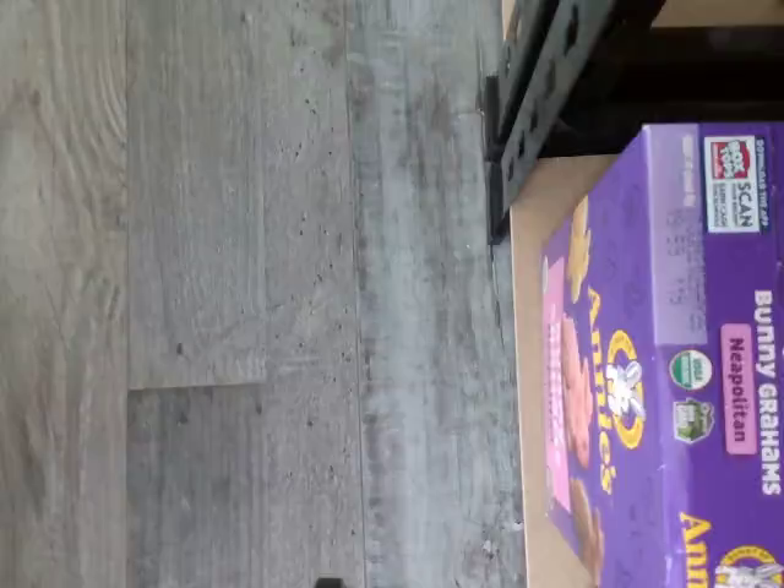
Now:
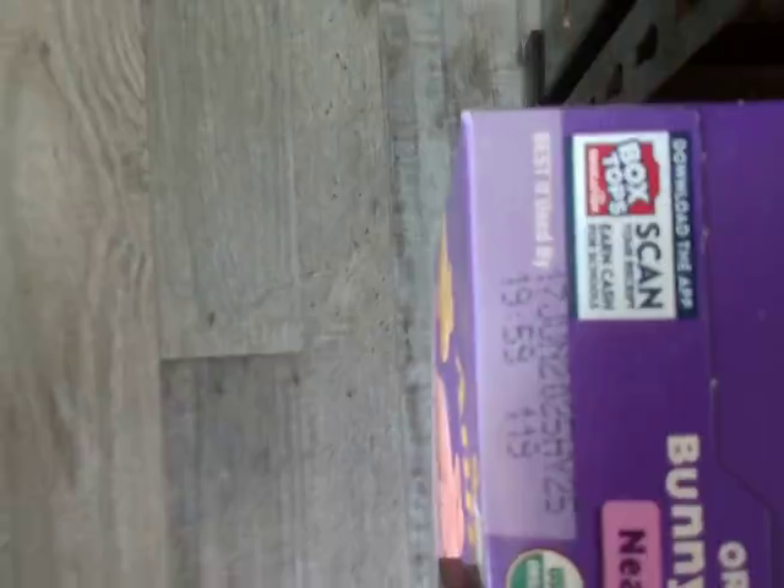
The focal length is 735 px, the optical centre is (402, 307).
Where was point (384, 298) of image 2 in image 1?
[346, 330]
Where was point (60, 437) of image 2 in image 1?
[30, 464]
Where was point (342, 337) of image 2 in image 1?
[305, 368]
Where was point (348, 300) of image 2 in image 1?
[312, 332]
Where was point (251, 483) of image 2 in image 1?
[212, 512]
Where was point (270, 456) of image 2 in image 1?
[231, 485]
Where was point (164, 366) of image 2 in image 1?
[132, 397]
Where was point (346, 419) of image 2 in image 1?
[306, 449]
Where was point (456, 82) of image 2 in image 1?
[418, 125]
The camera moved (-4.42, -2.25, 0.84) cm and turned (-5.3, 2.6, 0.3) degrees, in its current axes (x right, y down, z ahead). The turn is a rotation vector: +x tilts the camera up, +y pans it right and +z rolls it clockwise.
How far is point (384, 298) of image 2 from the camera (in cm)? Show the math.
Match in image 1: (346, 330)
Lens distortion: small
Corrected for the turn = (346, 330) rotated by (5.3, -2.6, -0.3) degrees = (312, 262)
Disparity in x = 312 - 384 = -72 px
Pixels from centre = 312 - 402 = -90 px
Depth = (focal length * move right - pixels from centre * move ahead) / disparity = (735 * (-4.42) - (-90) * 0.84) / (-72) = (-3248.7 - (-75.6)) / (-72) = -3173.1 / (-72) = 44.1 cm
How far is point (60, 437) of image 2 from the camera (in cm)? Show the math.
Match in image 1: (30, 464)
Lens distortion: small
Corrected for the turn = (30, 464) rotated by (5.3, -2.6, -0.3) degrees = (-6, 399)
Disparity in x = -6 - 60 = -66 px
Pixels from centre = -6 - 402 = -408 px
Depth = (focal length * move right - pixels from centre * move ahead) / disparity = (735 * (-4.42) - (-408) * 0.84) / (-66) = (-3248.7 - (-342.72)) / (-66) = -2905.98 / (-66) = 44.0 cm
